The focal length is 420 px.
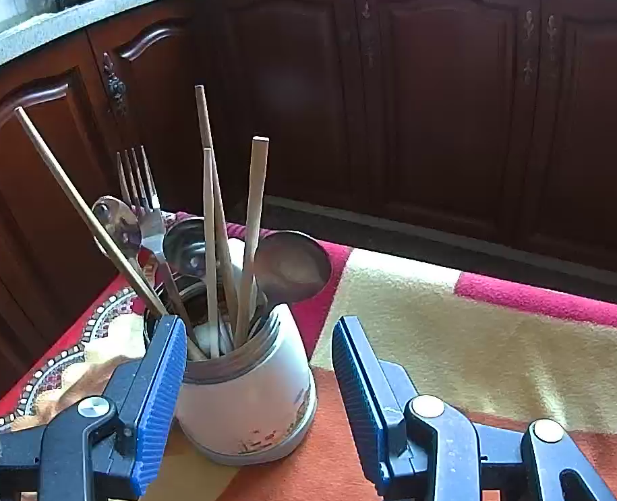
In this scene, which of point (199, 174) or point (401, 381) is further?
point (199, 174)

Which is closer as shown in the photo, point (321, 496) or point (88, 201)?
point (321, 496)

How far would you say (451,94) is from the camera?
0.858 m

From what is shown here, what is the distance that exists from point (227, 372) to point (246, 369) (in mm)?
10

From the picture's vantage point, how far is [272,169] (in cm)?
125.3

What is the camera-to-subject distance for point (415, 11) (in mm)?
763

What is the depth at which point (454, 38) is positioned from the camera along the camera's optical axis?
76.5 cm

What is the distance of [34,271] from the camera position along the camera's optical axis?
0.707 meters

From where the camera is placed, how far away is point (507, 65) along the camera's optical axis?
750mm

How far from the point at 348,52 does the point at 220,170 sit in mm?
534

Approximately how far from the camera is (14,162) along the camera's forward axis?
2.002ft

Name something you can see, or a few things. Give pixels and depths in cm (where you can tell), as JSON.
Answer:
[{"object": "fork", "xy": [140, 195]}, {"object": "patterned cloth", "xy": [485, 350], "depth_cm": 30.2}, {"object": "darker spoon", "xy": [292, 266], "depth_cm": 20.1}]

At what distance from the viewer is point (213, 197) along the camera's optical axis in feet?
0.779

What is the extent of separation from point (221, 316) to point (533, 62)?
0.820 meters

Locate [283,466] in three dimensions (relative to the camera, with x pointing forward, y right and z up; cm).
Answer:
(27.9, -1.4, -16.0)

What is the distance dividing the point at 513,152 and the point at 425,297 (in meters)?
0.717

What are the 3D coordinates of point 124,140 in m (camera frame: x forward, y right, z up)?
(0.847, -0.410, 0.246)

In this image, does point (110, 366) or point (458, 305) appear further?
point (110, 366)
